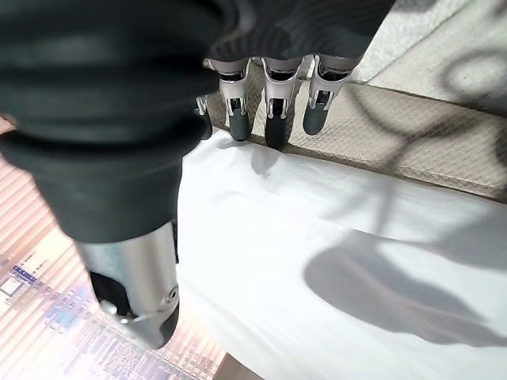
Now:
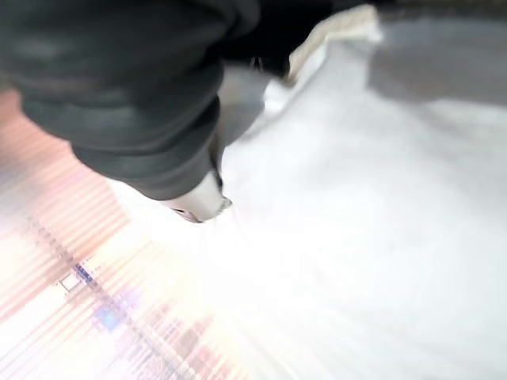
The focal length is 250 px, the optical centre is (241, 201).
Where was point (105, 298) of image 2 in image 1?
[55, 296]
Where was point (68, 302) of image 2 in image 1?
[12, 307]
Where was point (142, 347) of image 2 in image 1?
[106, 337]
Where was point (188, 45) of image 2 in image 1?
on the gripper
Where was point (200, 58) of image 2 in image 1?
on the gripper
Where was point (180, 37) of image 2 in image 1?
on the gripper
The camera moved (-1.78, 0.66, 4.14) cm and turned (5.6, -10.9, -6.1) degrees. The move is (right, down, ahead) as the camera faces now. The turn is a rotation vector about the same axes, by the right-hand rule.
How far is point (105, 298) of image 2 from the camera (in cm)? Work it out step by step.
Match in image 1: (55, 296)
Lens distortion: small
With the camera's turn undone = (55, 296) rotated by (-5.6, 10.9, 6.1) degrees = (106, 295)
Disparity in y = 295 - 298 = -3 px, too small to triangulate
Depth ≈ 90.1 cm
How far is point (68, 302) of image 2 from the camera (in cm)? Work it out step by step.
Match in image 1: (12, 307)
Lens distortion: small
With the camera's turn undone = (12, 307) rotated by (-5.6, 10.9, 6.1) degrees = (71, 299)
Disparity in x = 71 - 68 = 3 px, too small to triangulate
Depth ≈ 87.7 cm
